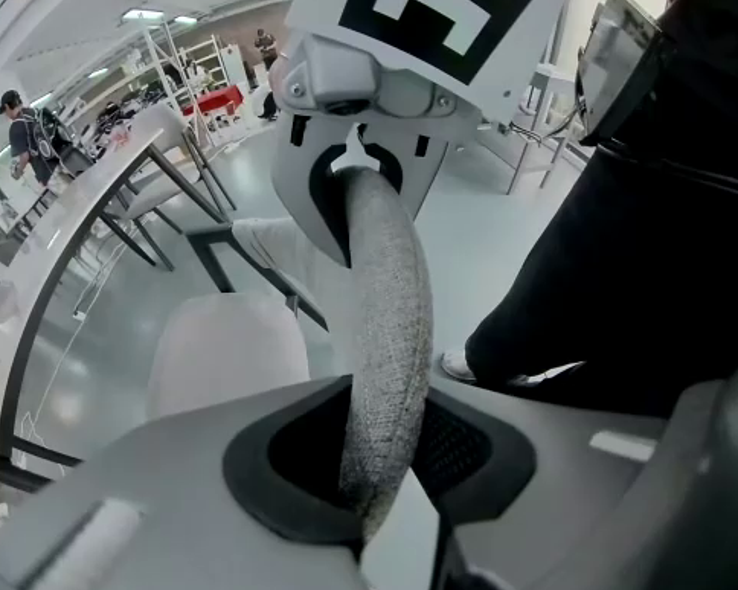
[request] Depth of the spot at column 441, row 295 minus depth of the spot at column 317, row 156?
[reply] About 82.2 centimetres further away.
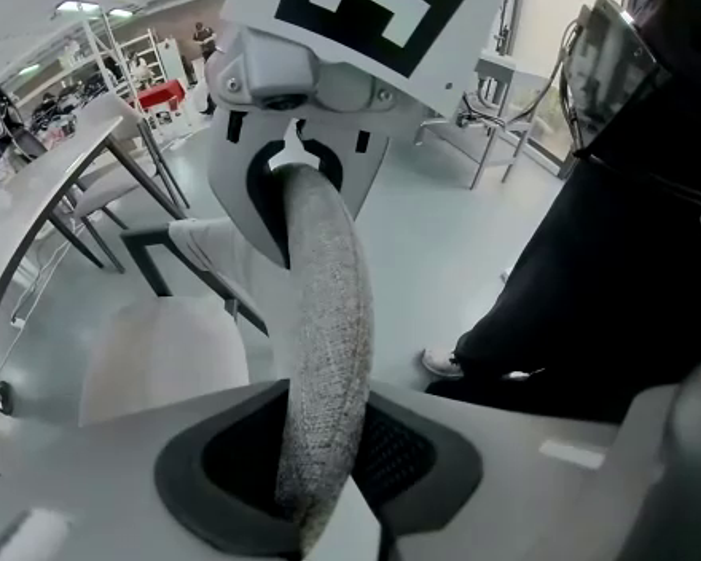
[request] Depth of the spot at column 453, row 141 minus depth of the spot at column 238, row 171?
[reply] About 127.2 centimetres further away.
